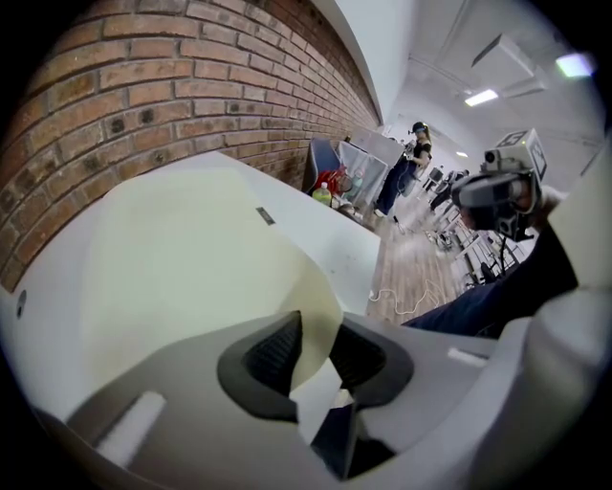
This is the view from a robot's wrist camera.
1. The spot at pixel [338, 225] or the spot at pixel [404, 199]: which one is farther away from the camera? Reply in plain English.
Ranking the spot at pixel [338, 225] and the spot at pixel [404, 199] by depth, the farther comes out as the spot at pixel [404, 199].
2. How far does the camera sit from the spot at pixel [251, 175]? Reply in plain English.
From where the picture was taken, the spot at pixel [251, 175] is about 34.6 centimeters away.
3. Which is the far one, the spot at pixel [192, 128] or the spot at pixel [271, 163]? Reply in plain English.
Of the spot at pixel [192, 128] and the spot at pixel [271, 163], the more distant from the viewpoint is the spot at pixel [271, 163].
4. depth from camera for the spot at pixel [274, 218]
Reply in plain English.
Seen from the camera, the spot at pixel [274, 218] lies at a depth of 26.6 centimeters.
5. Tell me how far into the scene the spot at pixel [412, 283] sits, measured from the camera. Reply in plain English.
The range from the camera to the spot at pixel [412, 283] is 126.2 centimeters.
6. how far between the spot at pixel [271, 163] and the spot at pixel [338, 225]
Reply in plain English.
As the crow flies, the spot at pixel [271, 163] to the spot at pixel [338, 225] is 64.4 centimeters.
7. What's the length of the vector from the spot at pixel [412, 283] to the spot at pixel [192, 128]? Reply in plain English.
The distance from the spot at pixel [412, 283] to the spot at pixel [192, 128] is 189.6 centimeters.
